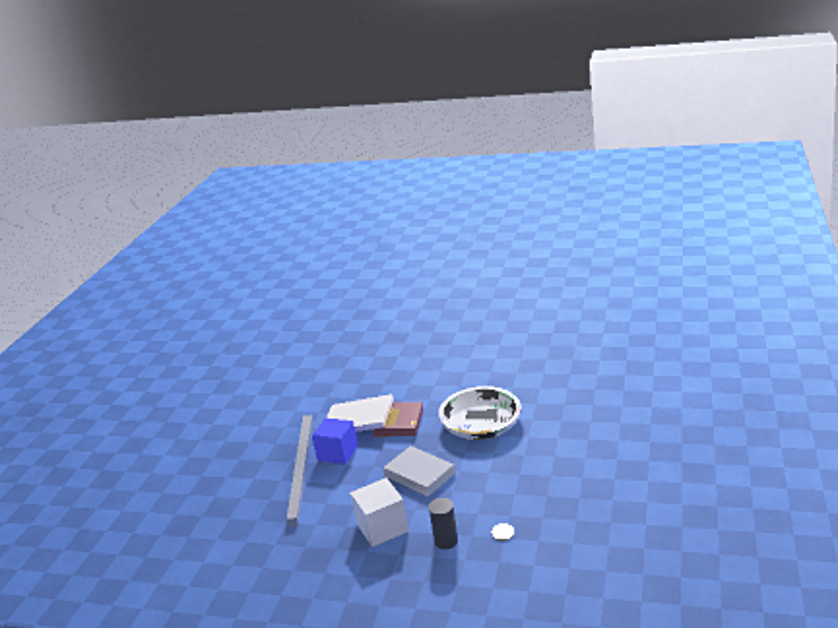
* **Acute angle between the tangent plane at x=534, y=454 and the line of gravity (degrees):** 90
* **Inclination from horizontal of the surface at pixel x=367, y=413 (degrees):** 10
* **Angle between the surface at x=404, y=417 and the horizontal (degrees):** 1
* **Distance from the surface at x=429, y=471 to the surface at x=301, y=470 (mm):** 135
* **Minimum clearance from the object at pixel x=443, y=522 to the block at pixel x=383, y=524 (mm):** 28
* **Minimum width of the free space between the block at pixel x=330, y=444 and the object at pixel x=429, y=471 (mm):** 48
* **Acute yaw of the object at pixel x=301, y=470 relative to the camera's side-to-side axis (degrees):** 89
